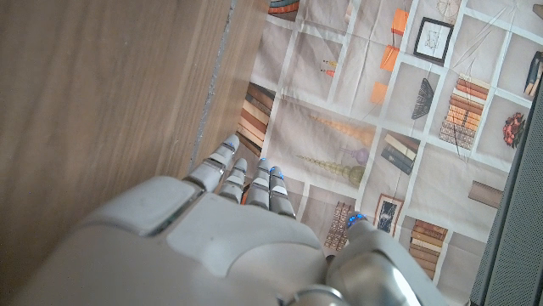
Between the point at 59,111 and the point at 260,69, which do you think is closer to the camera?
the point at 59,111

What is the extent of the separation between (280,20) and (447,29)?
482mm

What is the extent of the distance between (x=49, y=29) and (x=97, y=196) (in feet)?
0.314

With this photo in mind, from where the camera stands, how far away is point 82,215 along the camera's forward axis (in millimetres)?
127

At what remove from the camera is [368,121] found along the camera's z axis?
0.559 m

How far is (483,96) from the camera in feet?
1.842

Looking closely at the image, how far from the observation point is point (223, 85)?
33.3cm

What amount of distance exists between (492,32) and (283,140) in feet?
2.199

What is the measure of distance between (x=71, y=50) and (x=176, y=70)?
0.317 ft

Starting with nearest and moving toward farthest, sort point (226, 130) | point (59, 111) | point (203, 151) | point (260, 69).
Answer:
point (59, 111)
point (203, 151)
point (226, 130)
point (260, 69)

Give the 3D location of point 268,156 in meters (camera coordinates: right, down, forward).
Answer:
(-0.018, -0.008, 0.557)

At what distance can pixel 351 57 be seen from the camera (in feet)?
1.801

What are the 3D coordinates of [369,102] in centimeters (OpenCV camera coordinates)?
(27.8, -15.5, 55.7)

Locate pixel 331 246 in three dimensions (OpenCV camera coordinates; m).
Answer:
(0.171, 0.243, 0.574)

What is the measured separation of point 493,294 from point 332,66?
1592mm

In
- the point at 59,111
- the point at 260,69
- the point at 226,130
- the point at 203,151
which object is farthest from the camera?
the point at 260,69

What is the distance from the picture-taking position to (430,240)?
58.1 cm

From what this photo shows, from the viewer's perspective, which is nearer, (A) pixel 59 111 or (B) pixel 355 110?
(A) pixel 59 111

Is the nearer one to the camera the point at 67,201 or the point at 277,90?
the point at 67,201

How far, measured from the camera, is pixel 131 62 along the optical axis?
0.437 feet

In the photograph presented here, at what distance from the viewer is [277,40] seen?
548mm

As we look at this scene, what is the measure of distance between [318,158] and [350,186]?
0.411ft

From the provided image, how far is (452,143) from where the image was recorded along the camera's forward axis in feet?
1.860
